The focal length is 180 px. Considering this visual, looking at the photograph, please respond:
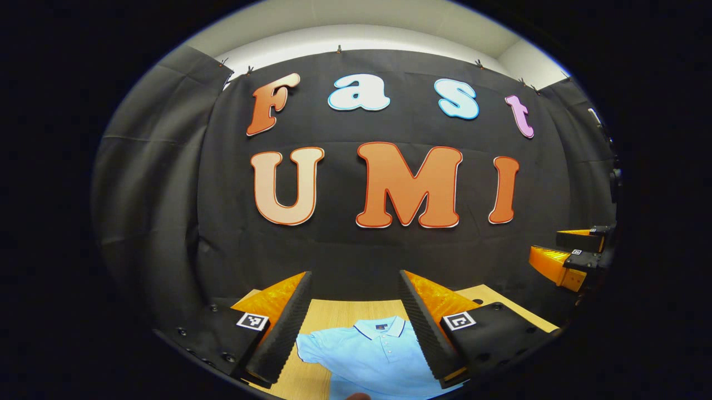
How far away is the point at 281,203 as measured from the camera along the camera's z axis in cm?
61.0

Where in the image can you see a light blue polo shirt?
(370, 356)

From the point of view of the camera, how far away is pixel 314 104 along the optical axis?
1.927ft

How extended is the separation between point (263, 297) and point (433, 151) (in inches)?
25.21

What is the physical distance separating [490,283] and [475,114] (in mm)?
878

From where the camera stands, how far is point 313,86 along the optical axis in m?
0.585

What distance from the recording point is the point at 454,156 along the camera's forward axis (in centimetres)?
55.7

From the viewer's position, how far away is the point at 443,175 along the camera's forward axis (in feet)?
1.844

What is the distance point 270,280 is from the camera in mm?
642

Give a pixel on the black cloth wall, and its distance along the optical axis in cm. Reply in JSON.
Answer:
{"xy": [356, 250], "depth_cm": 60.5}

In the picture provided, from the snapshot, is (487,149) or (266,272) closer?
(487,149)

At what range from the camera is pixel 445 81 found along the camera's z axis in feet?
1.791

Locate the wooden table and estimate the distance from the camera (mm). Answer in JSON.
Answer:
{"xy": [345, 311], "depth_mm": 560}

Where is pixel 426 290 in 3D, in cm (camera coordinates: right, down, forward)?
(5.0, 7.0, 10.7)

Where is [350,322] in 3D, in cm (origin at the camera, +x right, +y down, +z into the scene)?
(-2.1, 46.9, 49.1)

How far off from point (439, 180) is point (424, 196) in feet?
0.277

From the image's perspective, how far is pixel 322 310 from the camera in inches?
22.03

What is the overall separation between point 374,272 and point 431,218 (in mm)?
306
